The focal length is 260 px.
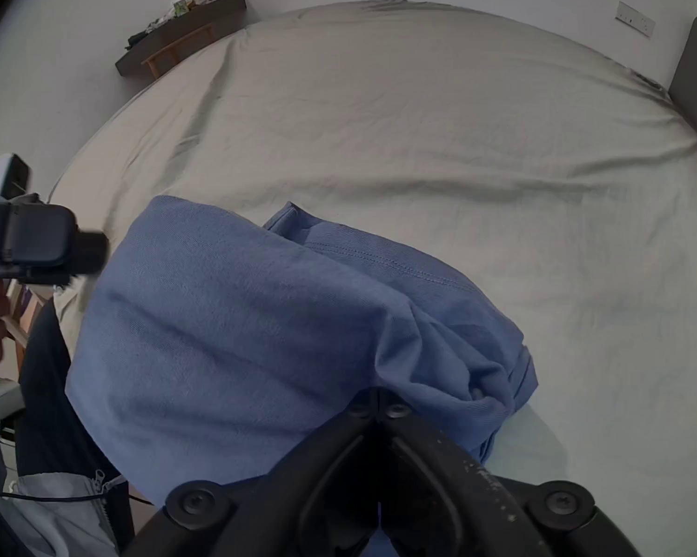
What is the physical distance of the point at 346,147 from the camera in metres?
0.209

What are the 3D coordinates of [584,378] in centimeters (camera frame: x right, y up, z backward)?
(15.1, -6.7, -11.6)

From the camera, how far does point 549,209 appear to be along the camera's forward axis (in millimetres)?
152

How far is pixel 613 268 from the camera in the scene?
0.406 feet

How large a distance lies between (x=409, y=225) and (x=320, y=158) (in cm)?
9.9

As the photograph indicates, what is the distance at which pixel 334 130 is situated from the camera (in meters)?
0.224

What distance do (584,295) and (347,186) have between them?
7.41 inches

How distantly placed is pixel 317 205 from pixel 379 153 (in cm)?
6.7

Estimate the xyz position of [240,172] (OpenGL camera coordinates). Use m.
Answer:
(-0.107, 0.101, -0.231)

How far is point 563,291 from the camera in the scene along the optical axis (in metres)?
0.132

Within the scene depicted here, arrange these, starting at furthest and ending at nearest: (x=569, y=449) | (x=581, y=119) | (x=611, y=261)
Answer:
(x=581, y=119) > (x=611, y=261) > (x=569, y=449)

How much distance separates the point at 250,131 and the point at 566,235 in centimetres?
31.4

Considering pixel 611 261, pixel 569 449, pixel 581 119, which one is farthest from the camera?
pixel 581 119

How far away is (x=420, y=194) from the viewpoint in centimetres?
17.5

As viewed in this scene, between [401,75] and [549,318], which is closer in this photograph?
[549,318]

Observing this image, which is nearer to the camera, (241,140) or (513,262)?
(513,262)

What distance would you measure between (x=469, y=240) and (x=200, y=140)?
12.74 inches

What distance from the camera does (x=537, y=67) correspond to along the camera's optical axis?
0.281 metres

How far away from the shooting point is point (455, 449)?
0.193ft

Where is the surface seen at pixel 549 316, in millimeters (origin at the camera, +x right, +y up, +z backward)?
(128, -25, -135)

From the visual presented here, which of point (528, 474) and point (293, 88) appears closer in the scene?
point (528, 474)

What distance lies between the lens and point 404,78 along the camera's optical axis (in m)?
0.264

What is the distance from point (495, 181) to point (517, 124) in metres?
0.106
